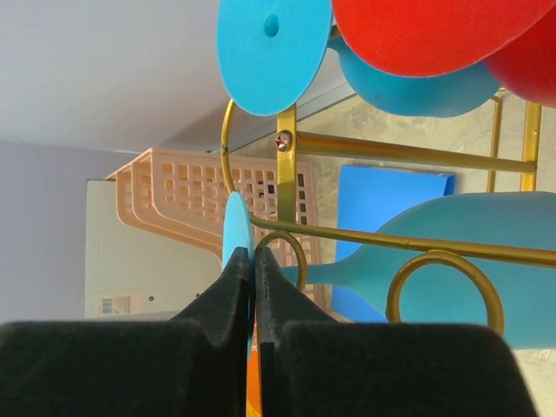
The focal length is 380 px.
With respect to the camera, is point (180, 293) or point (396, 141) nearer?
point (396, 141)

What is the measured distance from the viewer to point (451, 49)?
102 mm

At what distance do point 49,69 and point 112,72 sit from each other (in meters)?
0.074

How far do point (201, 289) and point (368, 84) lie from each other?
0.563 meters

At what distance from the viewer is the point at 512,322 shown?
163 mm

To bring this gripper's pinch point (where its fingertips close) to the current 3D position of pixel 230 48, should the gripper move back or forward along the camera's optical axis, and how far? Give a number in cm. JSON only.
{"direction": "forward", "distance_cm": 2.9}

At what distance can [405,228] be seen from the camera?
0.589 feet

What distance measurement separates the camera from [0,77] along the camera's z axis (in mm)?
458

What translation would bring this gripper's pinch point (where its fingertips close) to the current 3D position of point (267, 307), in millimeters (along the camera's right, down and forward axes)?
(7, 5, -63)

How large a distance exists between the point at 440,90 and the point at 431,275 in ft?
0.366

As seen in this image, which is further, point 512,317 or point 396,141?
point 396,141

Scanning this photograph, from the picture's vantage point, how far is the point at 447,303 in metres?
0.162

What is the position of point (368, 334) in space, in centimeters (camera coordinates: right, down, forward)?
(0.8, 1.2, 3.5)

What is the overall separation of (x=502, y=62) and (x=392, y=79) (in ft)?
0.172

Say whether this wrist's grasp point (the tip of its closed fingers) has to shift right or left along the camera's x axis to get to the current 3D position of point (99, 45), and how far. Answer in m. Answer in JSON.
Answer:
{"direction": "left", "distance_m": 0.187}

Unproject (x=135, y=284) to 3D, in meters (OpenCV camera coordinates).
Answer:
(-0.249, 0.133, 0.645)

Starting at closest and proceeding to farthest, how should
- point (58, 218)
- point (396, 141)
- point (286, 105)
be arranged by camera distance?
point (286, 105)
point (396, 141)
point (58, 218)

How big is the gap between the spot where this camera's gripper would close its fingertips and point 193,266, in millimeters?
560

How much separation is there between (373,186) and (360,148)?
13.00 inches

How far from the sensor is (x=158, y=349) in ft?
0.105

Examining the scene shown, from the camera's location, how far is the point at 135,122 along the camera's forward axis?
2.162 ft

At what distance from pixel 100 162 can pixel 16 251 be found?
0.802 ft

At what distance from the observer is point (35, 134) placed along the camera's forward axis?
682 millimetres

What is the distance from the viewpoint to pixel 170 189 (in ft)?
1.553

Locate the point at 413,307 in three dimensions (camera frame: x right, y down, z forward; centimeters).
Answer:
(5.8, 4.3, 16.4)

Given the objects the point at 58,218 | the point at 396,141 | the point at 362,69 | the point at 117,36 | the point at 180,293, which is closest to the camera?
the point at 362,69
